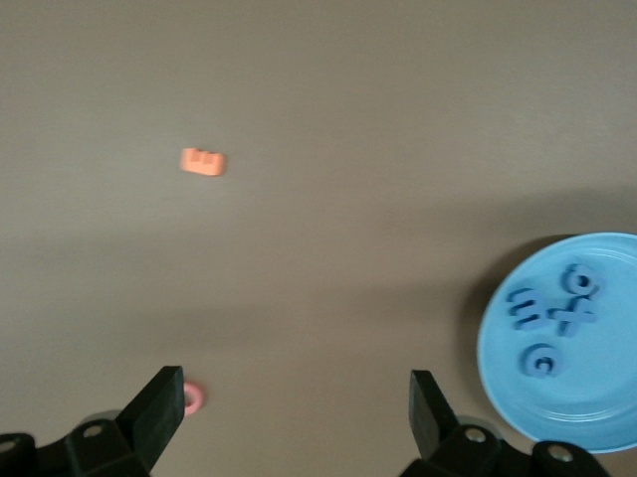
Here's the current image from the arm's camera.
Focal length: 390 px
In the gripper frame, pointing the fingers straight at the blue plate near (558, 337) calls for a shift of 225 mm right and 40 mm down.
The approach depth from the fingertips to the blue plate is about 180 mm.
